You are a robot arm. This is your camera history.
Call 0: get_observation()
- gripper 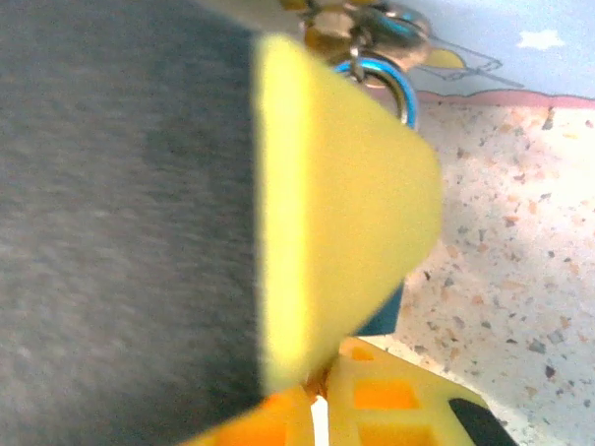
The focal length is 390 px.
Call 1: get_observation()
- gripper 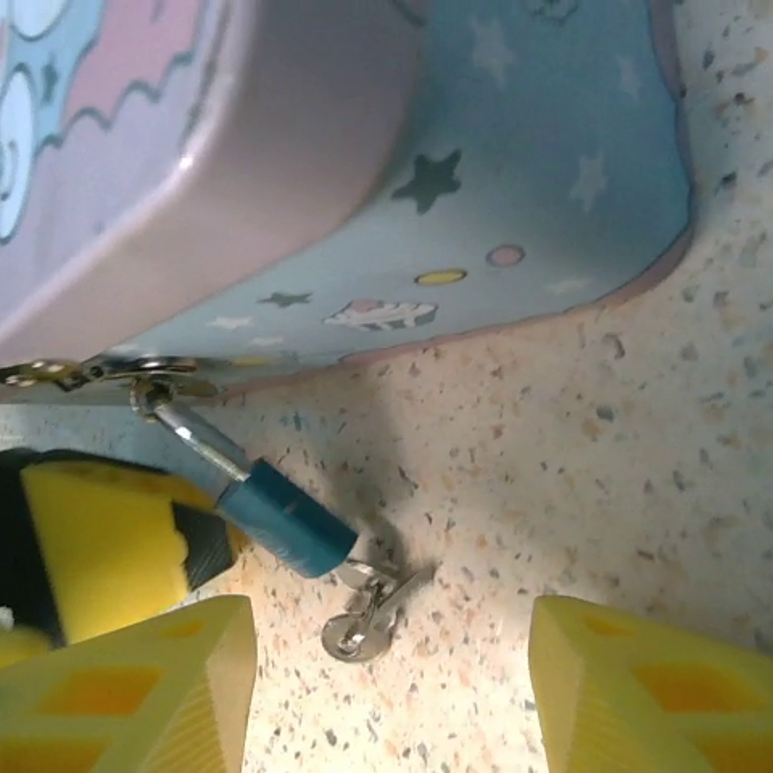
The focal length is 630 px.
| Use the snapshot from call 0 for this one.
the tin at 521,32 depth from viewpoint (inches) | 2.4 |
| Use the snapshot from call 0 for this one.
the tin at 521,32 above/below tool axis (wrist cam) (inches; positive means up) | 2.8 |
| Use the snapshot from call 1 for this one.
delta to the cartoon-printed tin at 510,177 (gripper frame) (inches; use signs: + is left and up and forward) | (-0.4, 2.5, -0.2) |
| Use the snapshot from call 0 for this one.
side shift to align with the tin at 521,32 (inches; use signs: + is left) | -1.2 |
